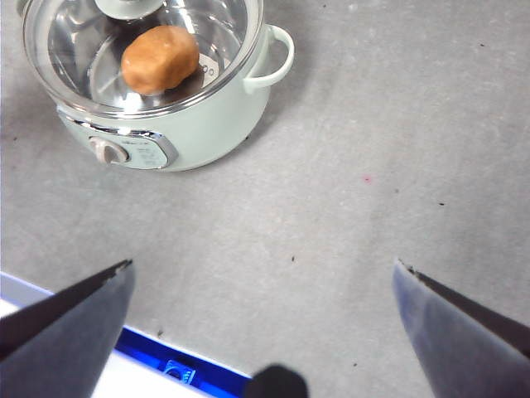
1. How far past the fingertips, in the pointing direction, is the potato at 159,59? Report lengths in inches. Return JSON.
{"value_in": 12.3}
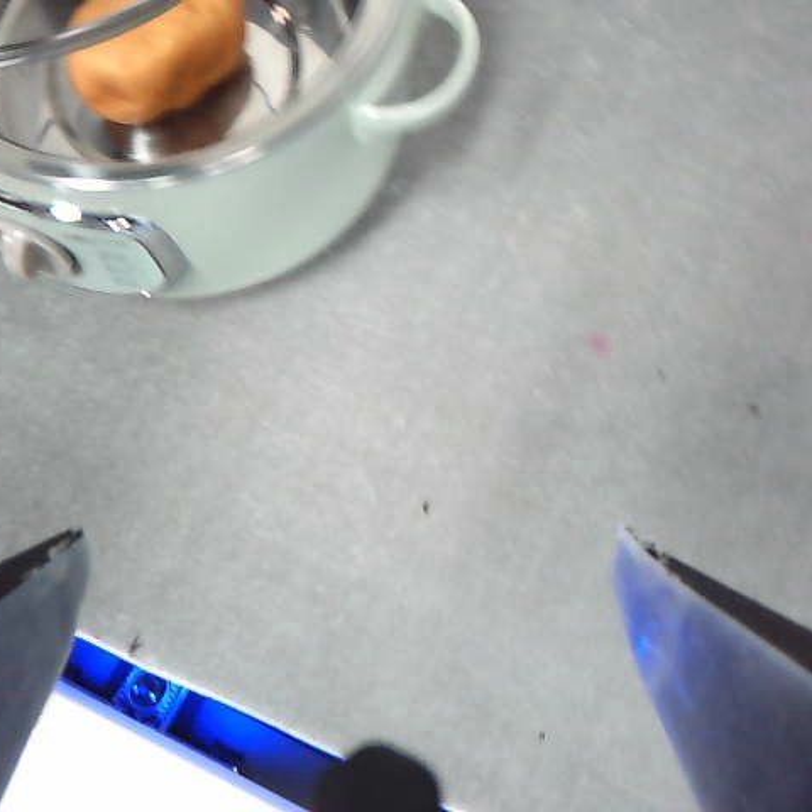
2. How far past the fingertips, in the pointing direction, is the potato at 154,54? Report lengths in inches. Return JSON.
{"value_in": 10.6}
